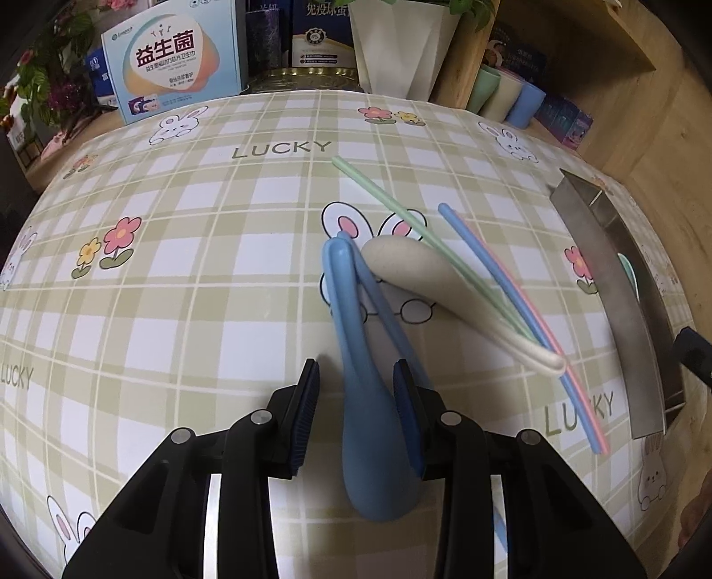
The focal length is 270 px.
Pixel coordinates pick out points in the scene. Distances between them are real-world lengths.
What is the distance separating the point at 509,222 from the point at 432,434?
0.662ft

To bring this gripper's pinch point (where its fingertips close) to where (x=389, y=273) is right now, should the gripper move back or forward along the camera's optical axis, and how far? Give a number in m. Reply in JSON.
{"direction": "forward", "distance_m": 0.023}

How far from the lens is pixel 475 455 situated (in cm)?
5.9

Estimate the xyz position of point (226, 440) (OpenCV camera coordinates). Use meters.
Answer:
(-0.037, 0.041, 0.065)

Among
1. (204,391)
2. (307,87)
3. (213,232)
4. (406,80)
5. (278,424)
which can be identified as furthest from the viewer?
(307,87)

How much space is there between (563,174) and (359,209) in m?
0.229

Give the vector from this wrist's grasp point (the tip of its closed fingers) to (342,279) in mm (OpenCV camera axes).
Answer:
(-6, -44, 16)

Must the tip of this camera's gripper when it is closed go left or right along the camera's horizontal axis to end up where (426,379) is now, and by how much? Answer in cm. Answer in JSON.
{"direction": "right", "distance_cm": 3.7}

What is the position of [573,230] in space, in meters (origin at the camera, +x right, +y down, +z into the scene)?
(0.227, -0.068, 0.210)

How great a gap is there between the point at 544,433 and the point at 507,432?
0.099ft

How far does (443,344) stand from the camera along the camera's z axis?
0.472 feet

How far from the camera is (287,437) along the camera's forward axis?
0.072 m

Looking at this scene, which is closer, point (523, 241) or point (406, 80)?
point (523, 241)

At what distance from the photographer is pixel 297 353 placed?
0.134 meters

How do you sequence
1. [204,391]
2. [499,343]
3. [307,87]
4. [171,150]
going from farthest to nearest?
1. [307,87]
2. [171,150]
3. [499,343]
4. [204,391]

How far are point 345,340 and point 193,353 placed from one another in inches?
3.23

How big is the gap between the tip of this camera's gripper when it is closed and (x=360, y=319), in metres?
0.025

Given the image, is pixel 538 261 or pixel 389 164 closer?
pixel 538 261

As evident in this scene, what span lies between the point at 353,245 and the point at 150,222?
0.162 meters

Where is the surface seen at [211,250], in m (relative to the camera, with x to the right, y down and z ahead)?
(-0.092, -0.030, 0.159)

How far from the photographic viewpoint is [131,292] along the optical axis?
137 mm

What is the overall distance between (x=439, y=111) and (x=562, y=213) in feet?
0.722

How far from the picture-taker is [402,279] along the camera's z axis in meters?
0.151

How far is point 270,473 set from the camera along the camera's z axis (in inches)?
2.51

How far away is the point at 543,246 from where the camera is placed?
0.197m

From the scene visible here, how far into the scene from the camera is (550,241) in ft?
0.664

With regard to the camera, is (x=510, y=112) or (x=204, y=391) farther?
(x=510, y=112)
